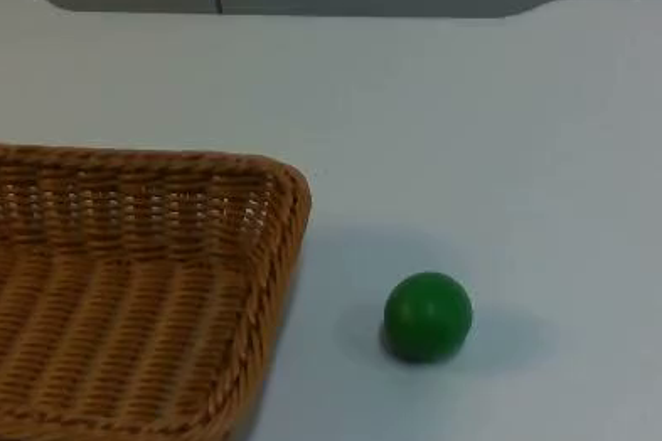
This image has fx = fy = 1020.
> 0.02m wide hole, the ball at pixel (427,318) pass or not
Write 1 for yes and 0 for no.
0
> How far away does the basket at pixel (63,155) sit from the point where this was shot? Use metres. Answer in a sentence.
Measured from the camera, the basket at pixel (63,155) is 0.574m away.
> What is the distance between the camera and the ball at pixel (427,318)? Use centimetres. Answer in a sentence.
The range from the camera to the ball at pixel (427,318) is 49.5cm.
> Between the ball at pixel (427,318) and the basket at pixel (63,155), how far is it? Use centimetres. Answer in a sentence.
The vector from the basket at pixel (63,155) to the ball at pixel (427,318) has a length of 22.7cm.
